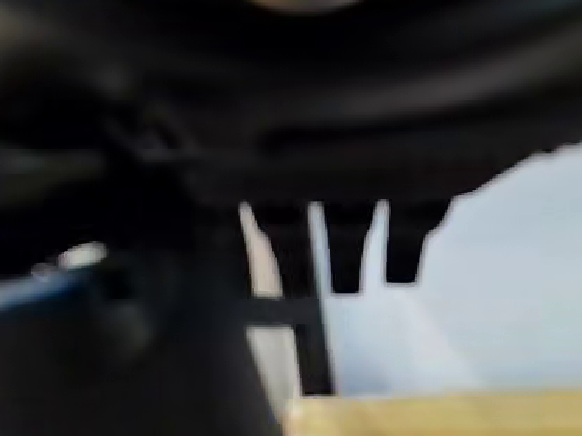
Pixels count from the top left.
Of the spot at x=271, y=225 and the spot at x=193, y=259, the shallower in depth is the spot at x=193, y=259.
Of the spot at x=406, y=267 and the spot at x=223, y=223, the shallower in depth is the spot at x=223, y=223.
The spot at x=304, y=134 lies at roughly 0.059 metres from the camera.
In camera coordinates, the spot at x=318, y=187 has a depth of 0.069 metres.
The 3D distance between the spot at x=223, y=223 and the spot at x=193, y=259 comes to 0.009 metres.
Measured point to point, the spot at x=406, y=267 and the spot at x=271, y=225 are 0.045 metres apart.
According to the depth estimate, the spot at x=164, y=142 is 0.062 metres from the camera.
